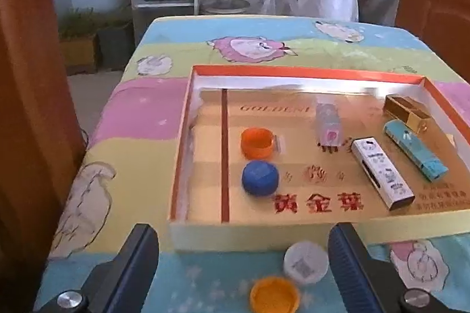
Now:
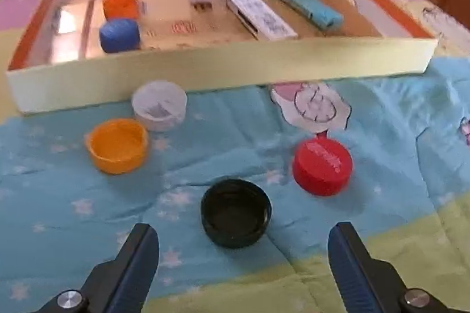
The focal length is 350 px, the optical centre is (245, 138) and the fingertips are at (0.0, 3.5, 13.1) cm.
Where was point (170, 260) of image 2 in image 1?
out of view
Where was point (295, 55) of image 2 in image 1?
[413, 225]
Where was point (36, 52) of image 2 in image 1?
[182, 185]
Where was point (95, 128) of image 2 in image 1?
[255, 283]
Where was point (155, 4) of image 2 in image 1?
[285, 138]
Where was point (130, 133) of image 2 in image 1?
[285, 291]
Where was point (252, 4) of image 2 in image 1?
[375, 155]
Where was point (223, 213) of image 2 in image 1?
out of view
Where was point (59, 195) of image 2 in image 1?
out of view
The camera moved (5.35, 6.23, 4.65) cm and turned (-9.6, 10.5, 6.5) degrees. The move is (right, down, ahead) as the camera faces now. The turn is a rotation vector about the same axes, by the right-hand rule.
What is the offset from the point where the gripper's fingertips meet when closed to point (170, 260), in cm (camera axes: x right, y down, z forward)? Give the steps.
Same point in image 1: out of view, so can't triangulate
Depth ≈ 13.8 cm
Right of the camera ≈ -3.1 cm
Down from the camera ≈ 5.1 cm
Offset = (right, down, depth) − fingertips = (-3.1, 5.1, 13.8) − (0.0, 3.5, 13.1) = (-3.1, 1.6, 0.7) cm
Between the fingers? maybe
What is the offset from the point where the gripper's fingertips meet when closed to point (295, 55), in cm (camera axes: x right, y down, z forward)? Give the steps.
Same point in image 1: (413, 225)
Lens distortion: too large to triangulate
Depth ≈ 21.1 cm
Right of the camera = (x − centre x) × depth / focal length = (295 − 245) × 21.1 / 350 = 3.0 cm
Down from the camera = (y − centre y) × depth / focal length = (55 − 138) × 21.1 / 350 = -5.0 cm
Offset = (right, down, depth) − fingertips = (3.0, -5.0, 21.1) − (0.0, 3.5, 13.1) = (3.0, -8.5, 8.0) cm
Between the fingers? no
